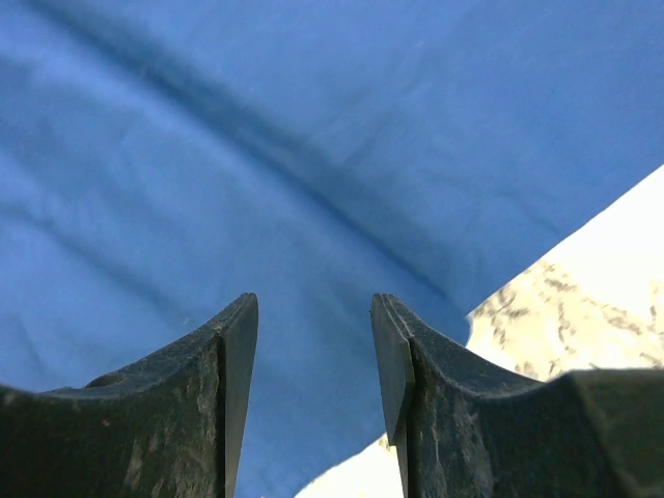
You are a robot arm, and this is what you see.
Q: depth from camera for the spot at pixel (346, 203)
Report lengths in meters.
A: 0.244 m.
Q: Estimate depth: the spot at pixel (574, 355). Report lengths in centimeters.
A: 24.6 cm.
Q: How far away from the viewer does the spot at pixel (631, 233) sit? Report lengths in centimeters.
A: 22.6 cm.
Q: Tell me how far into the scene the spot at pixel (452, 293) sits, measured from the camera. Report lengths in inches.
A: 9.7 in.
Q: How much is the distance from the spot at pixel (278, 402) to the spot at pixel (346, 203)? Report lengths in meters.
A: 0.145 m.
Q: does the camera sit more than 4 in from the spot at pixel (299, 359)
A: Yes.
